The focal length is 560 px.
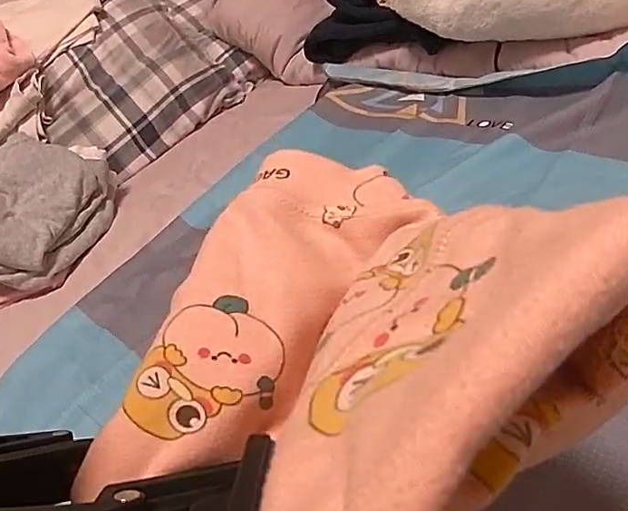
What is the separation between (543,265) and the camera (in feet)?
0.280

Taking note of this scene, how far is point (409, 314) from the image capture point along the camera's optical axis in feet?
0.364

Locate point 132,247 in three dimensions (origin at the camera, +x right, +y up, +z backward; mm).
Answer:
(-224, 13, -664)

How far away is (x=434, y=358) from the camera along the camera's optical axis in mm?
88

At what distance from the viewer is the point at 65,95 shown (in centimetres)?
85.3

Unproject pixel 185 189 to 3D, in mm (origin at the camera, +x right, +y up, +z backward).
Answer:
(-182, 96, -774)

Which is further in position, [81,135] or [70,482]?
[81,135]

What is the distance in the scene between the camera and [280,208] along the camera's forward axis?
0.195 m

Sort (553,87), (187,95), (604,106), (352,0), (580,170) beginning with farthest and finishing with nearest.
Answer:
1. (187,95)
2. (352,0)
3. (553,87)
4. (604,106)
5. (580,170)

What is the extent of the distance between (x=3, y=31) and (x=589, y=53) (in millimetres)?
920

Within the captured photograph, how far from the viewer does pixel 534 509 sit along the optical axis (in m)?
0.247

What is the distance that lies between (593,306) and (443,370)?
0.026 m

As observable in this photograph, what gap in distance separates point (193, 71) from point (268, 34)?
15.4cm

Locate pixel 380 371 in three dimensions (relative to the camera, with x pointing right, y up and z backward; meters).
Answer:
(0.012, -0.021, -0.098)

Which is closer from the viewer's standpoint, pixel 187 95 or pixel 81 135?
pixel 81 135

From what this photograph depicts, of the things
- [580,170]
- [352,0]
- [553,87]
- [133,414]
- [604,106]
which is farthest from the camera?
[352,0]

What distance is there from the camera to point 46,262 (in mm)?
652

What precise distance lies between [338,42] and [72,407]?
67.9 centimetres

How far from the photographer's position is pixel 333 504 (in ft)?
0.257

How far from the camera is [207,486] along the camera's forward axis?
0.134 metres

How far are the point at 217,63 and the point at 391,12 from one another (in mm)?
390

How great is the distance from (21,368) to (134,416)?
45.4 cm

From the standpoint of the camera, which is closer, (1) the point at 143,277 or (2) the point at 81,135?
(1) the point at 143,277
